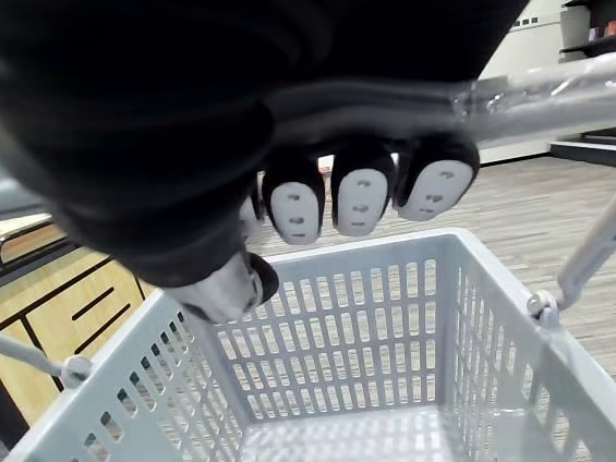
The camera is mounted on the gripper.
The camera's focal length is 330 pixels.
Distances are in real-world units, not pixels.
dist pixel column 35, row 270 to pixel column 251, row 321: 76.1 centimeters
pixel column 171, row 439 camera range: 22.4 centimeters
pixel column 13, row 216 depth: 6.8 centimeters
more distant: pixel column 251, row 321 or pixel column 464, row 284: pixel column 251, row 321
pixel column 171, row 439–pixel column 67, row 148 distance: 24.7 centimeters
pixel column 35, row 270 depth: 75.9 centimeters
